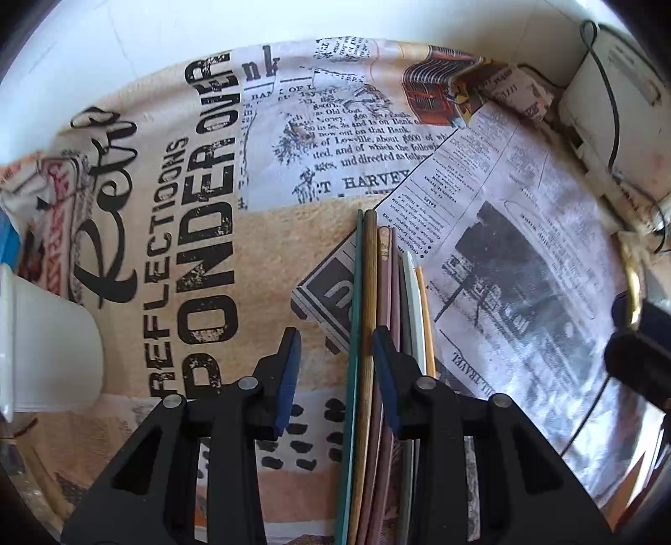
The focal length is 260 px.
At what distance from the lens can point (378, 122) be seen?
0.188 m

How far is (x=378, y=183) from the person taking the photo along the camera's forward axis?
168 millimetres

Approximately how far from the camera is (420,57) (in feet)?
0.569

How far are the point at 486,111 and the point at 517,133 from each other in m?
0.043

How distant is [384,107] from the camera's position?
0.197 meters

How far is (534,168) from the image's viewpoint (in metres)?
0.184

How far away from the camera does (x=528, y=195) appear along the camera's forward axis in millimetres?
171

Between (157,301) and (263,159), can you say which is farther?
(263,159)

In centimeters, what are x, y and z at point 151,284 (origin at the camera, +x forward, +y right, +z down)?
(14.0, -12.3, 0.9)

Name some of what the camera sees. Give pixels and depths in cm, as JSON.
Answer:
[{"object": "newspaper-print cloth", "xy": [167, 251], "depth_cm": 14.7}]

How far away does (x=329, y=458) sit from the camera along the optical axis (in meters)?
0.112

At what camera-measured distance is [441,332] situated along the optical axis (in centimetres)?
13.5

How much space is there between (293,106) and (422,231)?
0.515ft

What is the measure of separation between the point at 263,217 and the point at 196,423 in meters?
0.125

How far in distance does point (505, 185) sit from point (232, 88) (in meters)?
0.268

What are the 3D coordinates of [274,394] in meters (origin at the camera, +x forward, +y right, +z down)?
(0.076, -0.020, 0.041)

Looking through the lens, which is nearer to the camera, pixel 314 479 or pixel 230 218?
pixel 314 479

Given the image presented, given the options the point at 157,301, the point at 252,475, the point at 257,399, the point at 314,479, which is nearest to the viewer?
the point at 252,475
